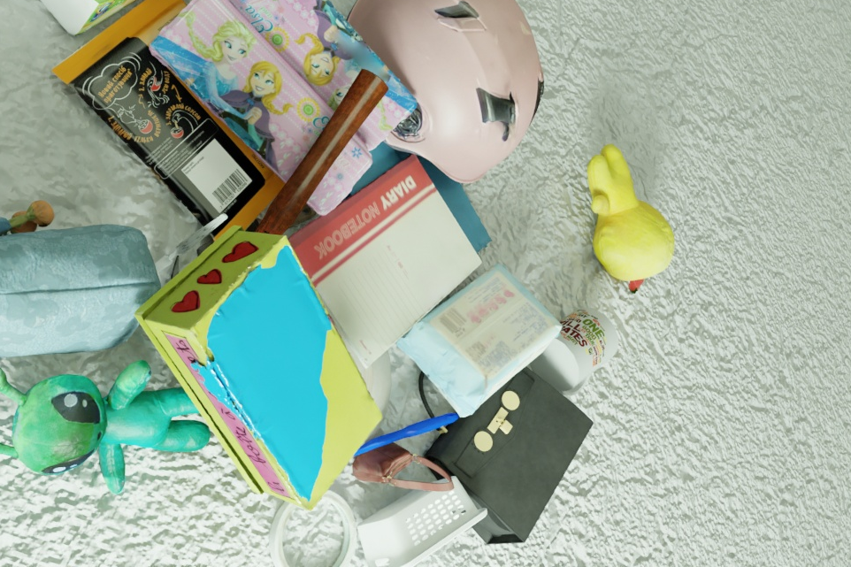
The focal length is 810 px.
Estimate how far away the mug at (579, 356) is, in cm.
102.4
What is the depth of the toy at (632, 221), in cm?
111.8
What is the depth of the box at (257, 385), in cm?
68.7
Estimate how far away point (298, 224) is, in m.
0.808
